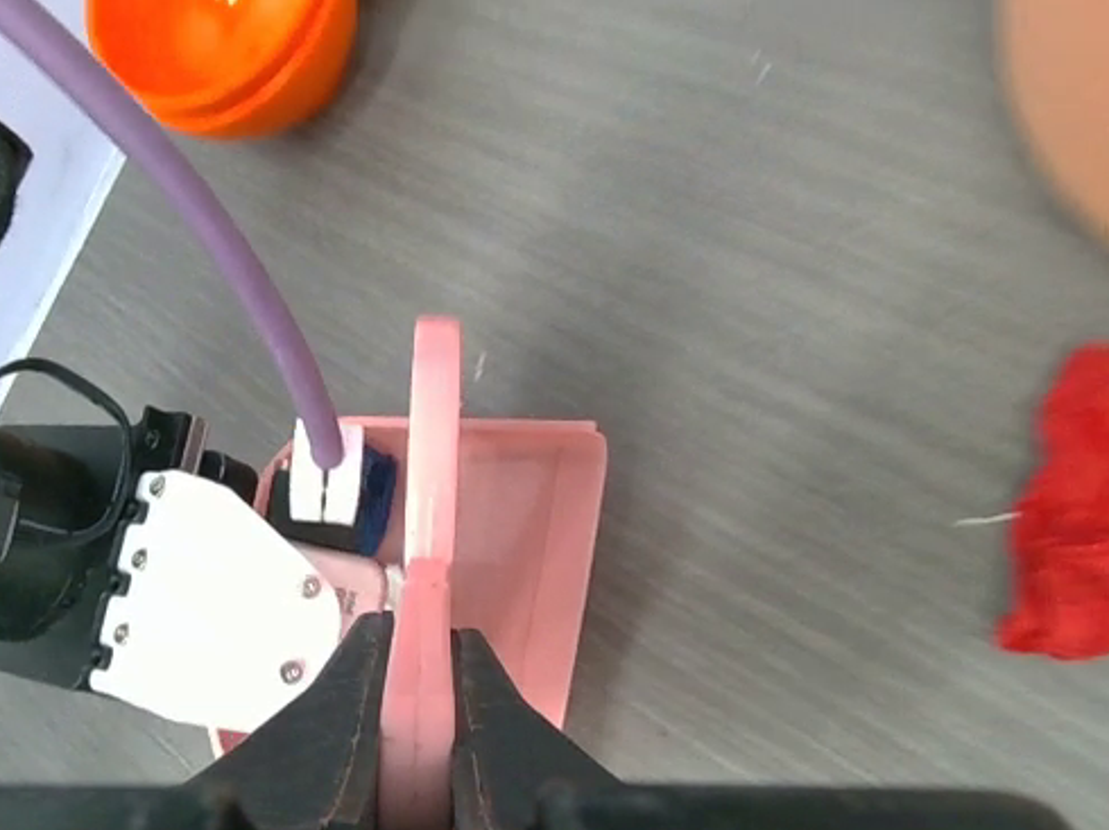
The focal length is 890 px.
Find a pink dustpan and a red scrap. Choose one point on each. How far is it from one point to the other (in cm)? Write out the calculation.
Pink dustpan: pixel (501, 498), depth: about 28.9 cm
Red scrap: pixel (1078, 532), depth: about 24.4 cm
Difference across the image: about 15.8 cm
Depth difference = 28.9 - 24.4 = 4.5 cm
Total distance = sqrt(difference across the image^2 + depth difference^2) = sqrt(15.8^2 + 4.5^2) = 16.4 cm
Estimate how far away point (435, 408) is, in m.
0.170
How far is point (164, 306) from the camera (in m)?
0.428
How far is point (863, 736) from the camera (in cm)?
27.3
